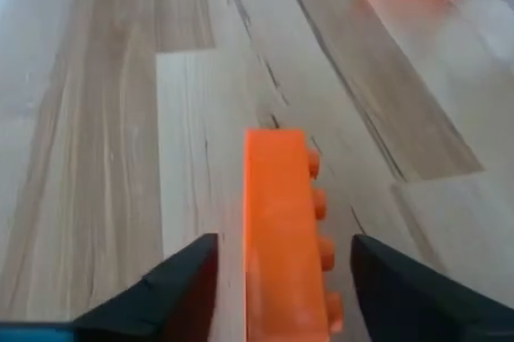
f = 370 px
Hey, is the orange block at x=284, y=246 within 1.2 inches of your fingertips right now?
Yes

